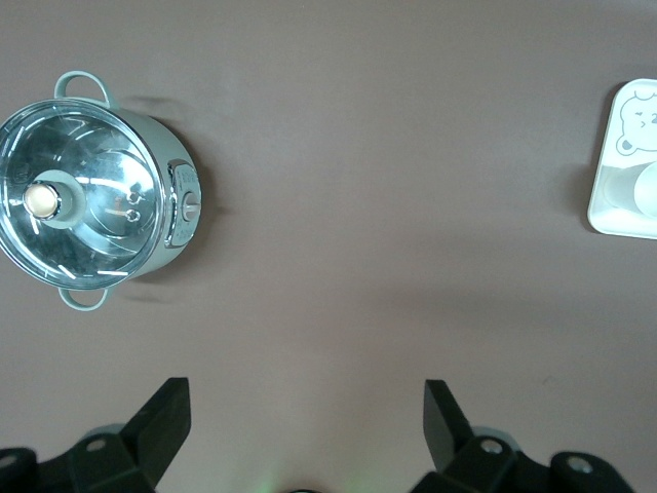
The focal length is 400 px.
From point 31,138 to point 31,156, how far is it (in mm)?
25

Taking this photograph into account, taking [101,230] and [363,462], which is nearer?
[101,230]

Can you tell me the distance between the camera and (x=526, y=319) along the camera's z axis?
2.081 feet

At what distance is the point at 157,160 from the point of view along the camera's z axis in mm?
497

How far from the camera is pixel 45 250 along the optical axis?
0.525m

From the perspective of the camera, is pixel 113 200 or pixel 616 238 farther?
pixel 616 238

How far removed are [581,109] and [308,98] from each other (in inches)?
15.78

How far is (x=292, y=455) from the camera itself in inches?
27.51

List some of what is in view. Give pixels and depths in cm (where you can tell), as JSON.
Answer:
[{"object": "tray", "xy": [616, 143], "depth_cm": 57.8}, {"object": "glass lid", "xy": [98, 190]}]

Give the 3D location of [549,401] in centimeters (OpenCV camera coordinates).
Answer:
(36.2, 24.9, 65.5)

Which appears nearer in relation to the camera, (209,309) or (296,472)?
(209,309)

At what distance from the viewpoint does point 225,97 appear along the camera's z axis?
60.0 cm

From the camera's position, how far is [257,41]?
583mm

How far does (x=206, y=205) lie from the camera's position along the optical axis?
631 millimetres

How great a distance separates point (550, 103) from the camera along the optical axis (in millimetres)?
577

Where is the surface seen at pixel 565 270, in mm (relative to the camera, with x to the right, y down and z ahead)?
(365, 31, 618)

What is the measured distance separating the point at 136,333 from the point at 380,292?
0.420 metres

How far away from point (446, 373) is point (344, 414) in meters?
0.186
